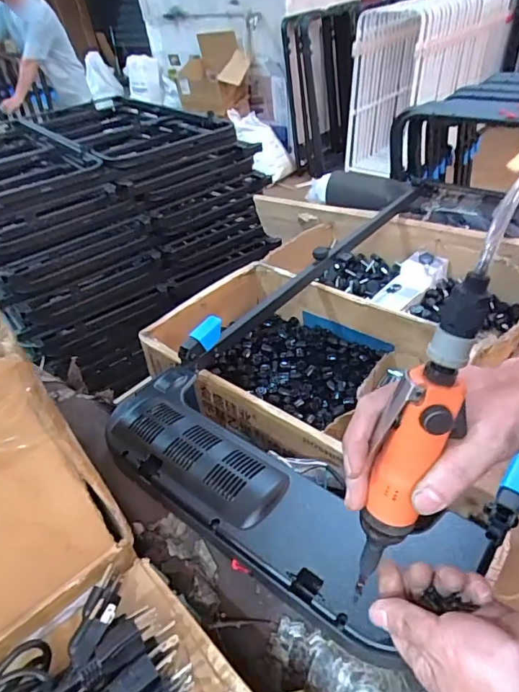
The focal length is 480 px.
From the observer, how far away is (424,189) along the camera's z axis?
1207 millimetres

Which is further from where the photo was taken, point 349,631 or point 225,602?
point 225,602

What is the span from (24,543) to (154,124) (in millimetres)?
2247

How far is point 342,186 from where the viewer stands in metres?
1.325

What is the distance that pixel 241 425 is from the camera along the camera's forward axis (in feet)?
2.580

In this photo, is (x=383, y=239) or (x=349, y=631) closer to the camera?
(x=349, y=631)

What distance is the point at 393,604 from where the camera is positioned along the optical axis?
0.382m

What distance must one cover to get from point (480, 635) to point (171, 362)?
626 millimetres

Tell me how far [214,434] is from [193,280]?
1.288m

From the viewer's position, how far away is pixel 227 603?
516mm

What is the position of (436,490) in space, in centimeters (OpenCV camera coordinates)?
(11.6, 9.5, 31.4)

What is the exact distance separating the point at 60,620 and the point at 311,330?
2.352ft

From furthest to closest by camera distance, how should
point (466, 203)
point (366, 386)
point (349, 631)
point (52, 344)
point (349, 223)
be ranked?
point (52, 344)
point (349, 223)
point (466, 203)
point (366, 386)
point (349, 631)

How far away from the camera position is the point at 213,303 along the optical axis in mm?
1020

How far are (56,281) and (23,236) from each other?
0.582ft

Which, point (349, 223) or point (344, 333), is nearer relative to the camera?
point (344, 333)

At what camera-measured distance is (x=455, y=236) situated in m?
1.109

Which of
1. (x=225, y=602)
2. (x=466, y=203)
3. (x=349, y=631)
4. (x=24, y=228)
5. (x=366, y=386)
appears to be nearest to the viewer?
(x=349, y=631)

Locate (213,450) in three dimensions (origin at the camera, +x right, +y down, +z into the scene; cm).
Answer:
(-5.7, 12.7, 58.5)

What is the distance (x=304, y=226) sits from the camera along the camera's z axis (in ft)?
4.444

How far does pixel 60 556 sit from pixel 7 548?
0.174 feet

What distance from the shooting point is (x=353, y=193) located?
1.328 meters

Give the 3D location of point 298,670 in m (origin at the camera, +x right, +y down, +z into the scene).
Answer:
(0.037, 0.312, 0.460)
